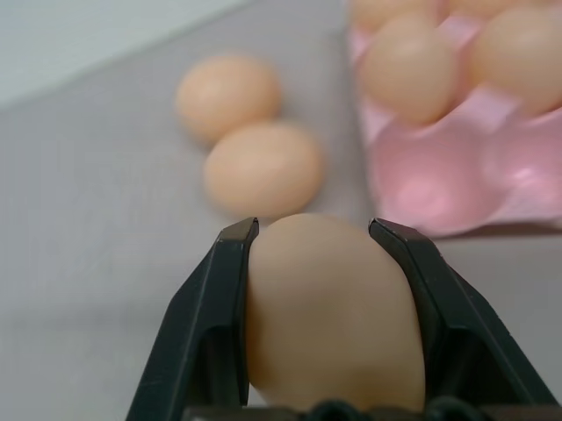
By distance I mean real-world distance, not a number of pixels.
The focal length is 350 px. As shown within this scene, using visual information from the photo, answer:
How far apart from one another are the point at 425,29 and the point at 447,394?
12.8 cm

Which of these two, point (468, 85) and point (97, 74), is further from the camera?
point (97, 74)

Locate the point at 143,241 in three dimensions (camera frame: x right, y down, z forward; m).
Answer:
(-0.058, 0.012, 0.145)

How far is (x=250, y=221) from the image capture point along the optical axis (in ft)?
0.345

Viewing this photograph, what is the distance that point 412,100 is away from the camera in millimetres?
133

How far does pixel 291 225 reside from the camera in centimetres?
8.2

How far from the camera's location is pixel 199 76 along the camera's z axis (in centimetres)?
14.7

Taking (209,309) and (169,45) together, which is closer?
(209,309)

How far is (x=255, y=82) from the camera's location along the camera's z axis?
148 mm

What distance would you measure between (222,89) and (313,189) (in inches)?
2.21

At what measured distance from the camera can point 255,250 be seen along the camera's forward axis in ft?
0.253

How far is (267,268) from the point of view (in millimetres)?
73

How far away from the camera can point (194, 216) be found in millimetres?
150

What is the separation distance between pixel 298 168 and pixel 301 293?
0.068m

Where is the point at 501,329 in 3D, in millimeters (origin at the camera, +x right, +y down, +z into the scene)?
(40, 22, 63)

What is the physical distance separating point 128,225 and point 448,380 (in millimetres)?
132

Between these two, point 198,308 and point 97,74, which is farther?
point 97,74

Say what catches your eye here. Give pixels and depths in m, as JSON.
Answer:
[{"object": "pink egg carton", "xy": [439, 188], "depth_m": 0.139}, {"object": "tabletop", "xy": [89, 264], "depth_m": 0.142}]
